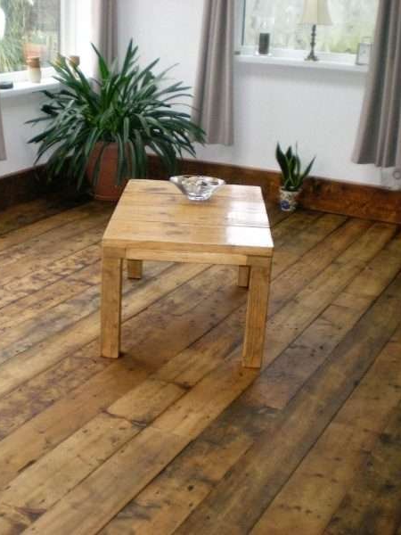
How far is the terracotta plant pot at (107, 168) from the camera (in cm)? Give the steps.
Opposite edges: (99, 142), (114, 201)
True size ≈ 36.3 cm
Size in the image = √((114 - 99)² + (201 - 142)²) = 61 px
Focal length ≈ 900 px
Distance from the camera = focal length × true size / size in the image = 900 × 36.3 / 61 = 535.6 cm
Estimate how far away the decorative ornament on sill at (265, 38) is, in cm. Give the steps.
Opposite edges: (267, 17), (264, 55)
True size ≈ 22.9 cm
Size in the image = √((267 - 264)² + (55 - 17)²) = 38 px
Distance from the camera = focal length × true size / size in the image = 900 × 22.9 / 38 = 542.4 cm
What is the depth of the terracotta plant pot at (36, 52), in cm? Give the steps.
Opposite edges: (24, 53), (45, 53)
True size ≈ 12.9 cm
Size in the image = 45 - 24 = 21 px
Distance from the camera = focal length × true size / size in the image = 900 × 12.9 / 21 = 552.9 cm
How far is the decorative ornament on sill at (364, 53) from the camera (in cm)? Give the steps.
Opposite edges: (365, 38), (361, 65)
True size ≈ 15.5 cm
Size in the image = √((365 - 361)² + (65 - 38)²) = 27 px
Distance from the camera = focal length × true size / size in the image = 900 × 15.5 / 27 = 516.7 cm
